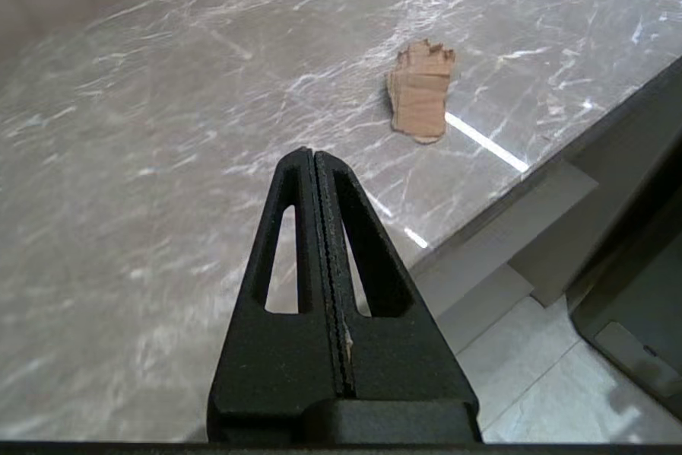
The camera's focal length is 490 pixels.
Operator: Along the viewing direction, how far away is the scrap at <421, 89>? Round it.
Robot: Approximately 16 inches
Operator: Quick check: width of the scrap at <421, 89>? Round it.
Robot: Approximately 2 inches
